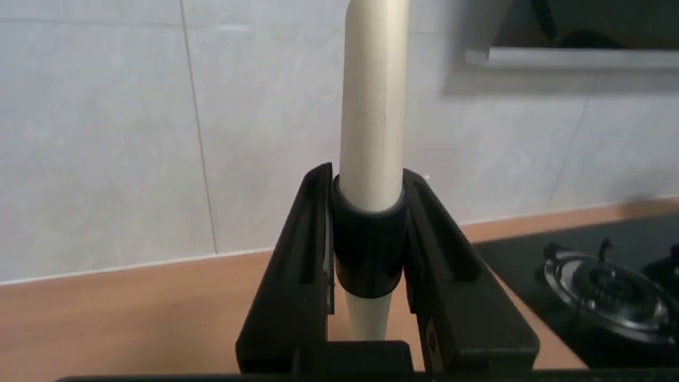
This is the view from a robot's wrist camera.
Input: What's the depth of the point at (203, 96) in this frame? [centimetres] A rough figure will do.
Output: 54 cm
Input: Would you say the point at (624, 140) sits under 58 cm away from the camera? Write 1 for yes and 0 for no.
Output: 0
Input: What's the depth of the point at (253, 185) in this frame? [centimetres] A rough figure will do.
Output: 64 cm
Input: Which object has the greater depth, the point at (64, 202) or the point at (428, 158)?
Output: the point at (428, 158)
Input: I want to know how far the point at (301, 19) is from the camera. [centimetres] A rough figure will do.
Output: 52 cm
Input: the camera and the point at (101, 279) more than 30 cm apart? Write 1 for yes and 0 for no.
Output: 1
